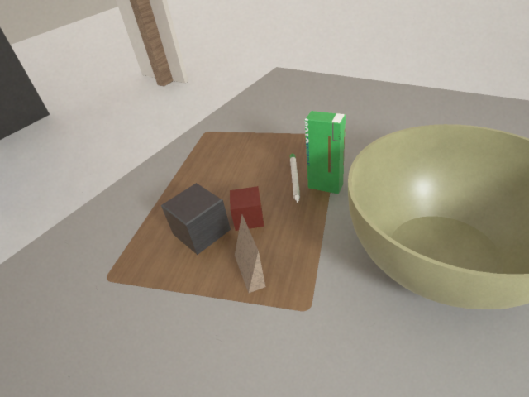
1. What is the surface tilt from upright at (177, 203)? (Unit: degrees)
90
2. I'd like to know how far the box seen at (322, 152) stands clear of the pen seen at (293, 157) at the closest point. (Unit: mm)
10
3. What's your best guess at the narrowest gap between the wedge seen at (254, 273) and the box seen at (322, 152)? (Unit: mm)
109
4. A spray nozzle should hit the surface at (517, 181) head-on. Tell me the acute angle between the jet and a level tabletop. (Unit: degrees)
20
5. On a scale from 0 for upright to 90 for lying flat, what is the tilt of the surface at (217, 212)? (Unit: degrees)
0
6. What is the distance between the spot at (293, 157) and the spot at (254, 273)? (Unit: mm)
195
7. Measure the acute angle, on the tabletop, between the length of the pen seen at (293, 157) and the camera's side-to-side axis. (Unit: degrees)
90
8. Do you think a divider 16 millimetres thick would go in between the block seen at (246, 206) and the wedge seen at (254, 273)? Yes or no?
yes
